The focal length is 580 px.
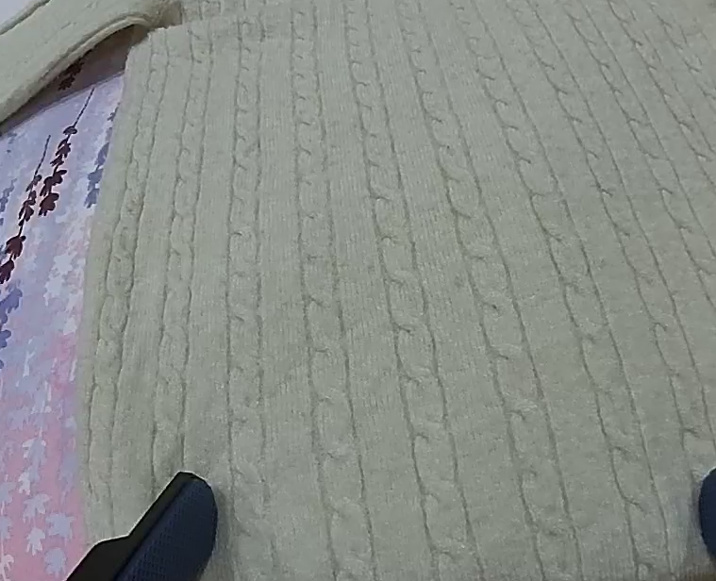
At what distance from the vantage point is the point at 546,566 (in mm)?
93

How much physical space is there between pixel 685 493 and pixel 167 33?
23.0 cm

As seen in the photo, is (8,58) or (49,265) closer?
(49,265)

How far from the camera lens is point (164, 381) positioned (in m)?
0.129

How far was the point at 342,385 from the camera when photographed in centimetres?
12.1

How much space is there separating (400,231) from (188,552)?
0.088m

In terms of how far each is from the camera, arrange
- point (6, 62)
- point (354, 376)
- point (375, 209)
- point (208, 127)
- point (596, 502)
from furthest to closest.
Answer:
point (6, 62) > point (208, 127) > point (375, 209) > point (354, 376) > point (596, 502)

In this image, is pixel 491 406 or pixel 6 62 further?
pixel 6 62

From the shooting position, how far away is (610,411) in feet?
0.348

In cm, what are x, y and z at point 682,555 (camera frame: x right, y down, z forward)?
(5.9, 5.0, 8.9)

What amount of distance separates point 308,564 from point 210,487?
0.025m

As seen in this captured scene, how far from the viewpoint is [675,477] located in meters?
0.096

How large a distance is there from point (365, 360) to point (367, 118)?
7.8 centimetres

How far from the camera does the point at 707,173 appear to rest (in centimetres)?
13.5

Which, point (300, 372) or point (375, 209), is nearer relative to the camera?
point (300, 372)

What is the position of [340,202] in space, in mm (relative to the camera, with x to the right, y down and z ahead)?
(-5, -23, 150)

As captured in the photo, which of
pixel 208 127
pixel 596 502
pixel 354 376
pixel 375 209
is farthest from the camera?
pixel 208 127

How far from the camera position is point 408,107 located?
16.6cm

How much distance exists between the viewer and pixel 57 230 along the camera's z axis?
17.2 cm

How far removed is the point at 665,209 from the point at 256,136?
4.64 inches

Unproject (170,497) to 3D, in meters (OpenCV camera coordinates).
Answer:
(-0.036, 0.038, 0.100)

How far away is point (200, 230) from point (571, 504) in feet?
0.368

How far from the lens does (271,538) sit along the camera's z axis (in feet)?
0.348
